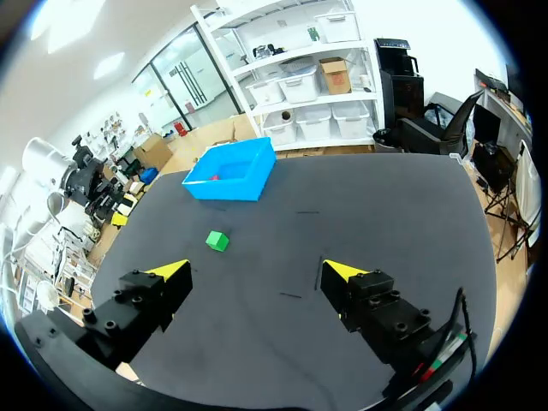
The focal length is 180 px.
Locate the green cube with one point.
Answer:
(218, 241)

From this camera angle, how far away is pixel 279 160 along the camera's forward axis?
49.1 cm

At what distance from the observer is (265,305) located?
24.9 cm

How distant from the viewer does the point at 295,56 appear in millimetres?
1005

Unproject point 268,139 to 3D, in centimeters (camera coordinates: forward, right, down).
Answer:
(45.4, 1.2, -15.9)

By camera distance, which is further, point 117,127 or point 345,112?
point 117,127

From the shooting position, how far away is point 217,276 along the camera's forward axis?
1.042 feet

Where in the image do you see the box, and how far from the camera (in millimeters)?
(232, 174), 537 millimeters

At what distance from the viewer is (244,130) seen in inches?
84.41

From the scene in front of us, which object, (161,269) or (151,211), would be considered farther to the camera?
(151,211)

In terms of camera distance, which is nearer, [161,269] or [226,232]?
[161,269]

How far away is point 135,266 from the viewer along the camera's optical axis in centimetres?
42.1

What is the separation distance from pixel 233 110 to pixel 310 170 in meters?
3.54

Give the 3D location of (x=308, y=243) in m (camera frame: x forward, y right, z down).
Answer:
(0.296, 0.076, 0.074)

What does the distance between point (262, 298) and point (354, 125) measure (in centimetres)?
143.8

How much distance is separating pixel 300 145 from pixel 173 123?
3716 millimetres

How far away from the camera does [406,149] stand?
2.586 feet

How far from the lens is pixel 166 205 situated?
0.58 metres

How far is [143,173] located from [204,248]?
131.16 inches
